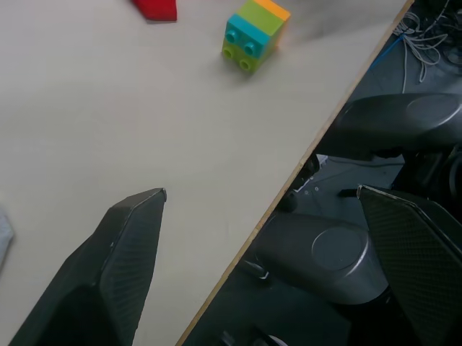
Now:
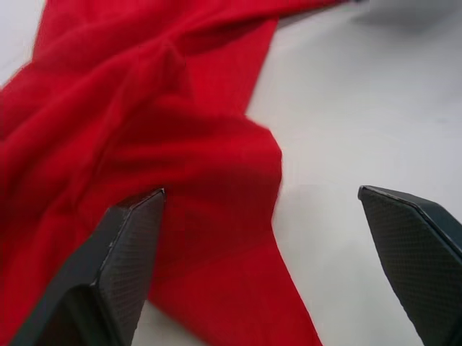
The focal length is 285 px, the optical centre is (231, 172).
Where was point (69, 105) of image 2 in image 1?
out of view
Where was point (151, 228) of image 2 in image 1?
on the gripper
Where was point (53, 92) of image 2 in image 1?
out of view
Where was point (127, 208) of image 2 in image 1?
on the gripper
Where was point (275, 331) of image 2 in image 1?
out of view
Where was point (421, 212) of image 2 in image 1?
on the gripper
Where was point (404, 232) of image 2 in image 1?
on the gripper
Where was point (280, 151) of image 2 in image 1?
out of view
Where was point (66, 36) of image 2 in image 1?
out of view
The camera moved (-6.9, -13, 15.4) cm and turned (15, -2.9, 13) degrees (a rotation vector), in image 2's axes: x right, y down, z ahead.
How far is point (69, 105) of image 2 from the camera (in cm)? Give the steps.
Same point in image 1: out of view, so can't triangulate
Depth by eye ≈ 11.8 cm
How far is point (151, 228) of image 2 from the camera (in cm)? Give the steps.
Same point in image 1: it moves with the camera, so can't triangulate
Depth by eye ≈ 8.4 cm
